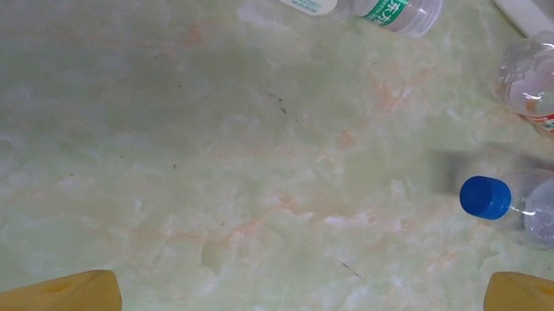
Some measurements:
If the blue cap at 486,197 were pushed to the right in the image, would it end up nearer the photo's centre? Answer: no
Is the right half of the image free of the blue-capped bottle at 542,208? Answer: no
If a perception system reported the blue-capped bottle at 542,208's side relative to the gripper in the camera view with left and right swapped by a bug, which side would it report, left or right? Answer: left
